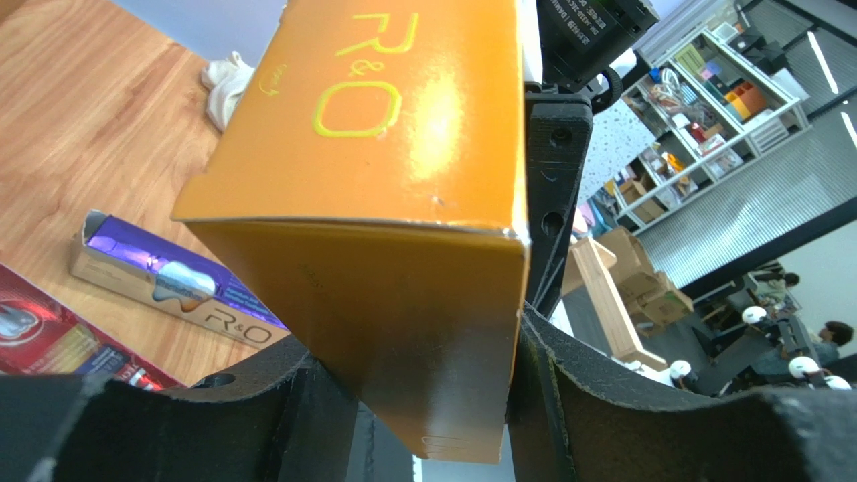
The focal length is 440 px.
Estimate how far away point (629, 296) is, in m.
3.375
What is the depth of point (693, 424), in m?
0.042
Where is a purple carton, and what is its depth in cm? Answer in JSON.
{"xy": [126, 260], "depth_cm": 35.4}
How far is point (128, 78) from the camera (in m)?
0.521
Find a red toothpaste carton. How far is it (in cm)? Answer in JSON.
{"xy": [51, 343], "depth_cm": 29.8}
